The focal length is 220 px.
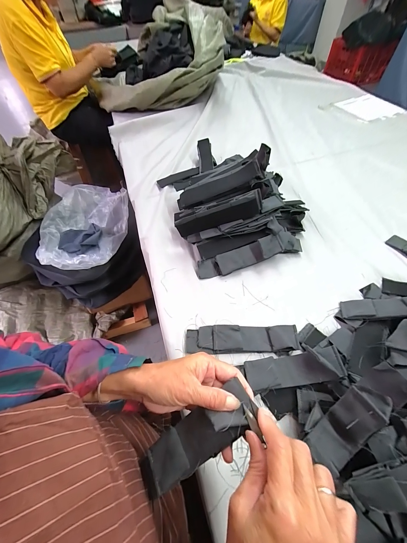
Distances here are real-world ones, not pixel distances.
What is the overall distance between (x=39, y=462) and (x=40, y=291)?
136.3 cm

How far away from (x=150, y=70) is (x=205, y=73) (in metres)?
0.28

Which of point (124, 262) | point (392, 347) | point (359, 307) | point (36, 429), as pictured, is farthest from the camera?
point (124, 262)

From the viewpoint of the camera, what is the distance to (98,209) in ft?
3.12

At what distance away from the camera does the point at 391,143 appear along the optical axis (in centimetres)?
84.6

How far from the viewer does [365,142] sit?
0.85 m

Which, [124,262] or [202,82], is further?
[202,82]

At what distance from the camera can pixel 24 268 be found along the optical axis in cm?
111.5

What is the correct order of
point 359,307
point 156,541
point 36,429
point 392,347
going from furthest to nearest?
point 359,307
point 392,347
point 156,541
point 36,429

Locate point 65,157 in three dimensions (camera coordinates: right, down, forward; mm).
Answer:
(-671, -551, 1069)

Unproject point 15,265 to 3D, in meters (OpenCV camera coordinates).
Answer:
(-0.923, -0.028, 1.084)

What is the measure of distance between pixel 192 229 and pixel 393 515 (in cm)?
52.4

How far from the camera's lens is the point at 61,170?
1.13 meters

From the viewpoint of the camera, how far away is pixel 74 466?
0.542ft

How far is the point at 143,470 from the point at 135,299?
879 mm

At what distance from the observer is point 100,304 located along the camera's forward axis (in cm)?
91.3

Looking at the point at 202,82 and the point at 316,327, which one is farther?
the point at 202,82

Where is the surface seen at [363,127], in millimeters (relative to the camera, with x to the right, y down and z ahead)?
(666, -598, 920)

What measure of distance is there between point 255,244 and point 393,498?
1.379 feet

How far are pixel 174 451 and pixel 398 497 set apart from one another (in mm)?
252

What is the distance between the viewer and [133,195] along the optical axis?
0.67 metres

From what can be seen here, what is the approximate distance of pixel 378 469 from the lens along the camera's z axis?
9.85 inches

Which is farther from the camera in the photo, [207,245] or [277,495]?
[207,245]
